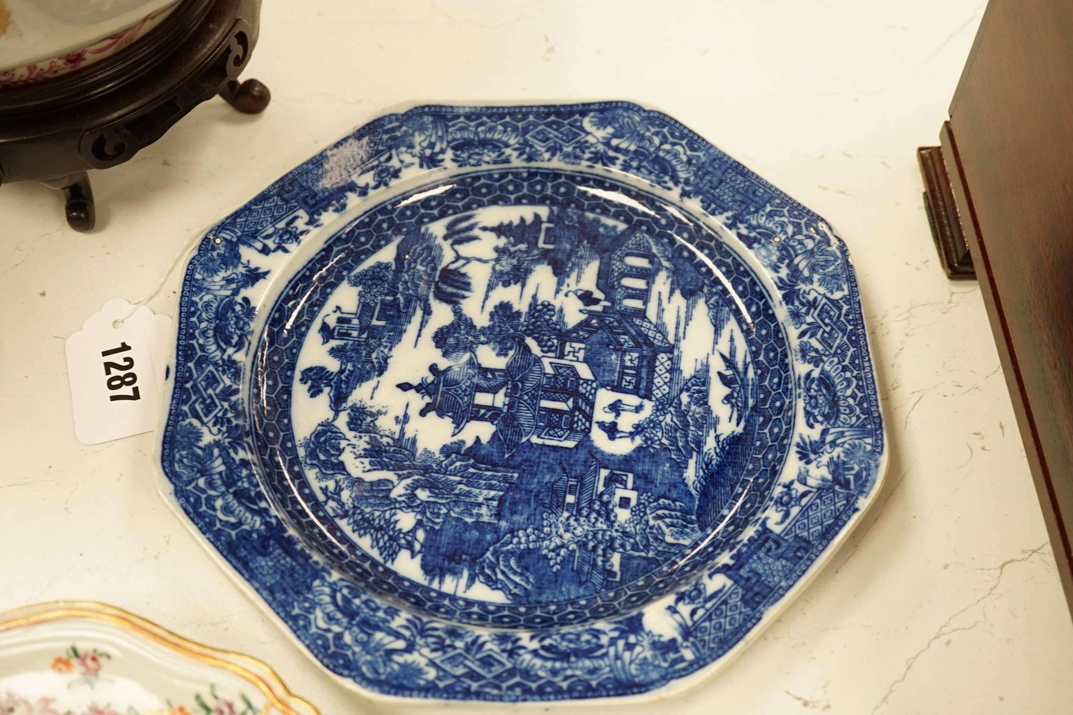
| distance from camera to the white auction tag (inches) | 17.8 |
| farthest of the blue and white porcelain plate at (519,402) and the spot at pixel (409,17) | spot at pixel (409,17) |
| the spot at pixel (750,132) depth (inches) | 19.5 |
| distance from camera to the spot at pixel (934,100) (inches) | 19.8 |
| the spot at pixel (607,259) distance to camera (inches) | 18.2 |
